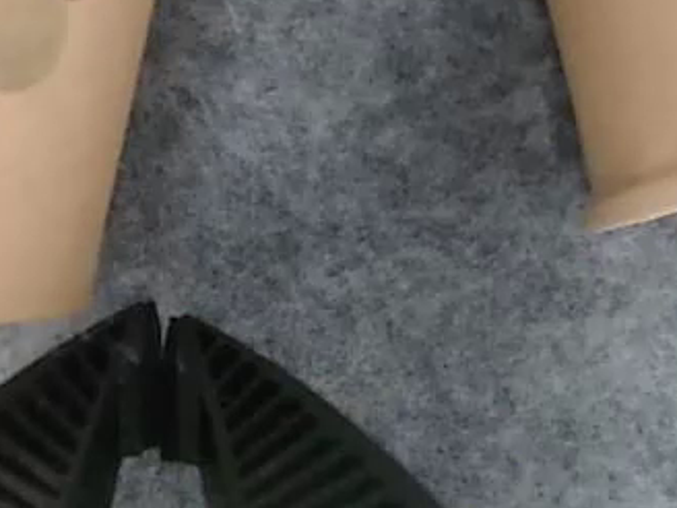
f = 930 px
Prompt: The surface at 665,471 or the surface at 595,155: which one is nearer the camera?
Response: surface at 595,155

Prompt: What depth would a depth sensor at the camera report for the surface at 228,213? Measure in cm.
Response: 13.8

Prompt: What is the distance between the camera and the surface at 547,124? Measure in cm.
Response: 14.9

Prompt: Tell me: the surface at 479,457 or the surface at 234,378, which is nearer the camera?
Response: surface at 234,378

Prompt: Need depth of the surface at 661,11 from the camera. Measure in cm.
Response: 10.3

